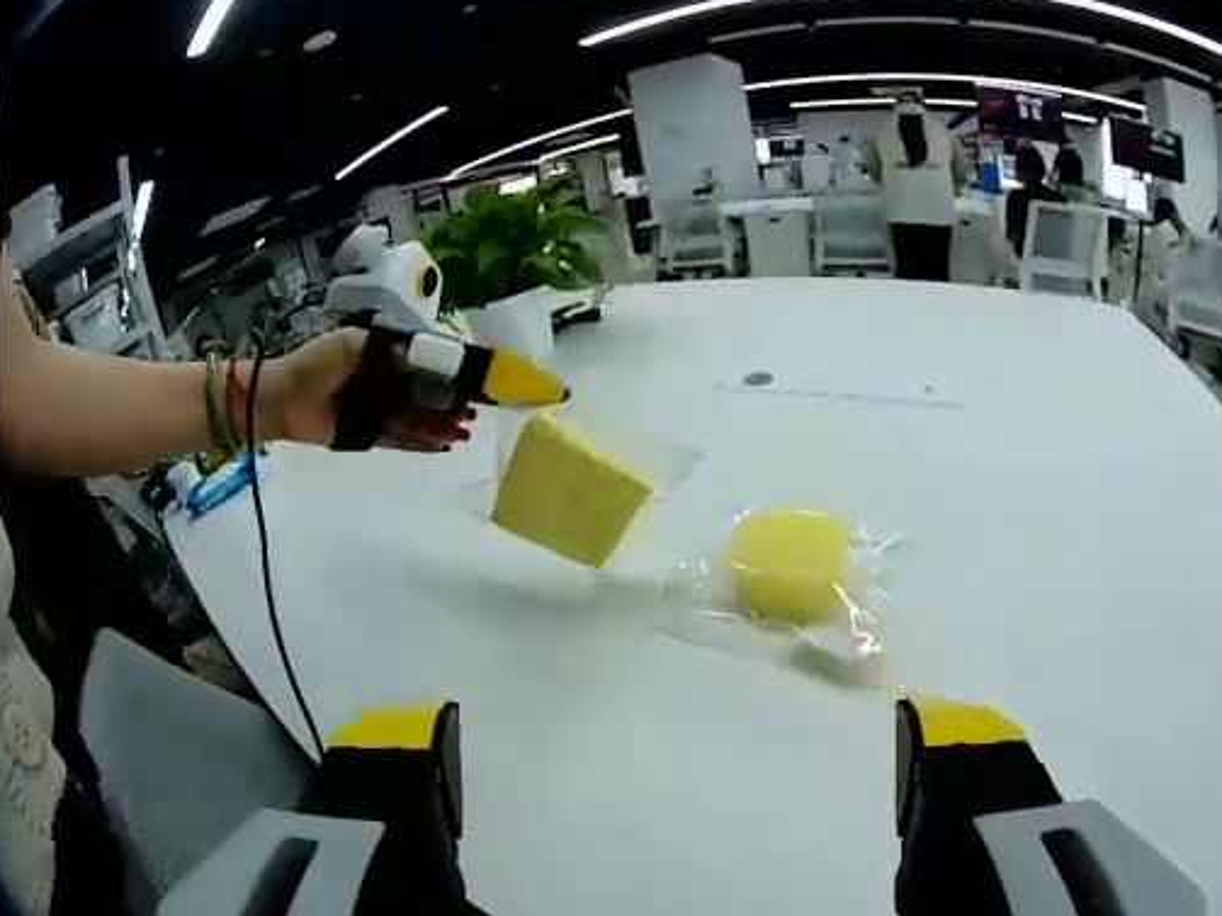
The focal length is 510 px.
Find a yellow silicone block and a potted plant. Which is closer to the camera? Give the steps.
Yellow silicone block: at (567, 496), depth ~ 30.4 cm
Potted plant: at (508, 249), depth ~ 72.7 cm
Comparison: 30.4 < 72.7
Answer: yellow silicone block
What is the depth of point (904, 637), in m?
0.286
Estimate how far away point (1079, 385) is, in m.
0.503
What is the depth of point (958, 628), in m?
0.281
